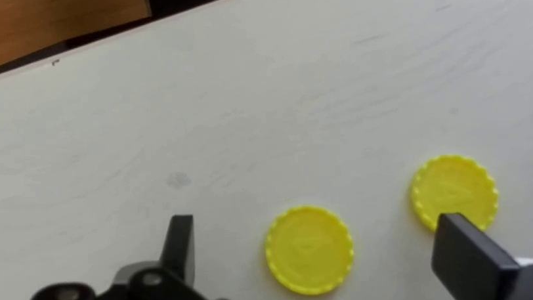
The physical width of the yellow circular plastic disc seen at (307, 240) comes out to 3.2 cm.
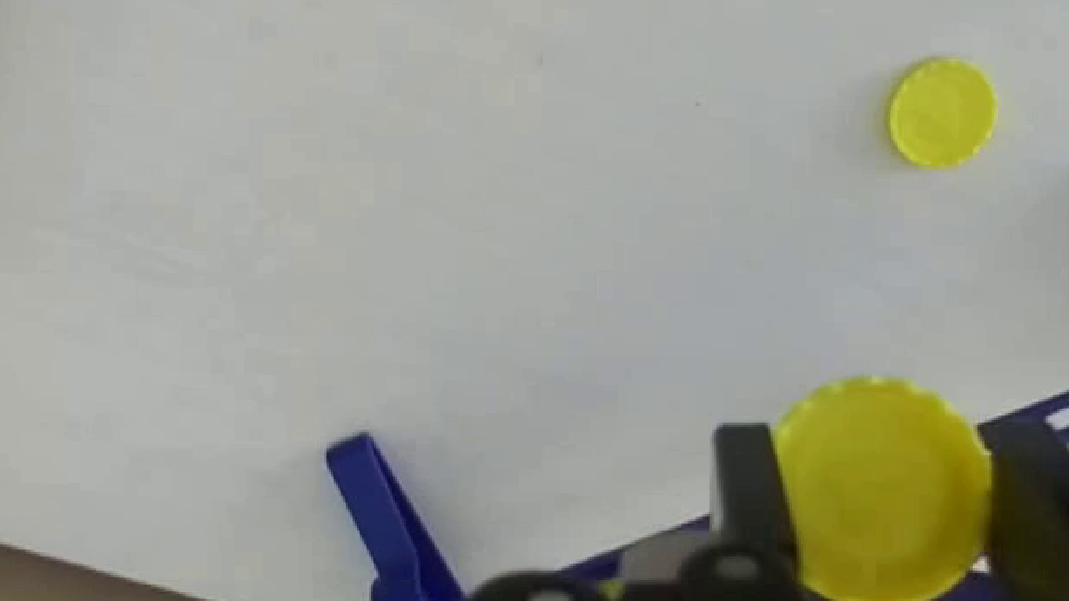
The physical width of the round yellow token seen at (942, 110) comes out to 3.2 cm.
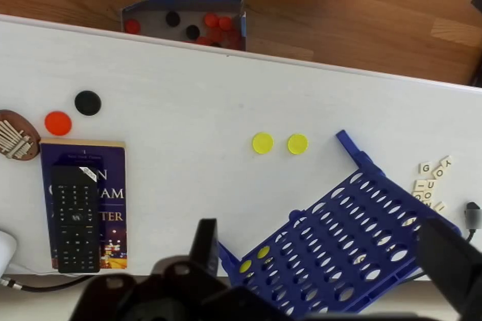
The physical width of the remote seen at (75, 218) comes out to 6.2 cm.
